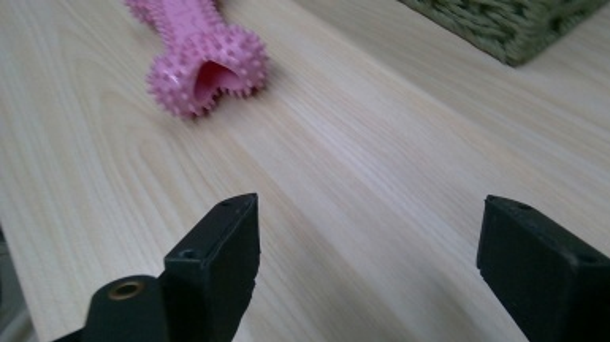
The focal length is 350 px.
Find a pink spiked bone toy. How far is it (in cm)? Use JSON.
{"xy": [211, 62], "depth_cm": 16.4}
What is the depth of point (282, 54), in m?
0.19
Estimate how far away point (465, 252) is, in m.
0.13
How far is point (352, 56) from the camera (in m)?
0.19
